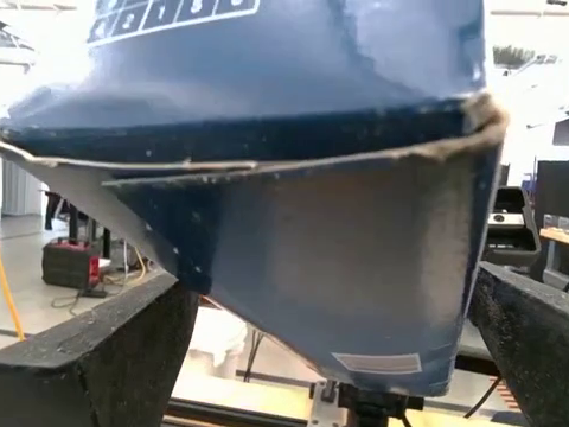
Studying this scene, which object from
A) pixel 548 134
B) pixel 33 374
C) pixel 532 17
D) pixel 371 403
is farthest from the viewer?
pixel 548 134

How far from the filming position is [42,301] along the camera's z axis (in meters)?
3.197

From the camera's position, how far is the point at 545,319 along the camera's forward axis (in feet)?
0.241

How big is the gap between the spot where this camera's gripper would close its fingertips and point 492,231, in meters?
0.197

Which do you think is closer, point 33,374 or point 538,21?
point 33,374

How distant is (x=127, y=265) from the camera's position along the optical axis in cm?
404.8

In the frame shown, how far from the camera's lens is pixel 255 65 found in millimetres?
48

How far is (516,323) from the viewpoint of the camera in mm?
82

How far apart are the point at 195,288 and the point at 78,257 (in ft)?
12.796

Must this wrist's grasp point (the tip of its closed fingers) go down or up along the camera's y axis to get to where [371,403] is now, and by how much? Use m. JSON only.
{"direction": "down", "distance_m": 0.223}

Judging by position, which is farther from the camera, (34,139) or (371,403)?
(371,403)

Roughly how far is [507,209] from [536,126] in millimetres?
4796

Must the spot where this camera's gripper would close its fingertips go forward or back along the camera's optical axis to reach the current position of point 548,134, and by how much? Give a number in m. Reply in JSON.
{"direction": "forward", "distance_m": 4.012}

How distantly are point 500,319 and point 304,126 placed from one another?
0.074m

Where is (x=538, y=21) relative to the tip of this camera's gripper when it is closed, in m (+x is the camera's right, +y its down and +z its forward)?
(2.297, -1.760, 3.260)

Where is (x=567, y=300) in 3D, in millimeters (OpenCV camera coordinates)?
(58, 18, 75)

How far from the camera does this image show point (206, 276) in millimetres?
79

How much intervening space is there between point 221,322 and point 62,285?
266.2cm

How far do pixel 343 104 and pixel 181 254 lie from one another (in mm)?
44

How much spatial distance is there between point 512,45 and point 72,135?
4.477m

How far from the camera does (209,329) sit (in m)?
1.502

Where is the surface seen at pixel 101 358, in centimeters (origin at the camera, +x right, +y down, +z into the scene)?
(-3.0, 2.4, 6.4)

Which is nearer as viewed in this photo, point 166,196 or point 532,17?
point 166,196

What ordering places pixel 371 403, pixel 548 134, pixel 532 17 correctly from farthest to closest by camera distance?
pixel 548 134 → pixel 532 17 → pixel 371 403

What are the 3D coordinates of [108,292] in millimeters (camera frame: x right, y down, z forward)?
(-1596, 718, 3532)

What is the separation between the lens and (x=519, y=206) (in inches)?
9.74

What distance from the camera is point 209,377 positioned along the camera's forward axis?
69.8 cm
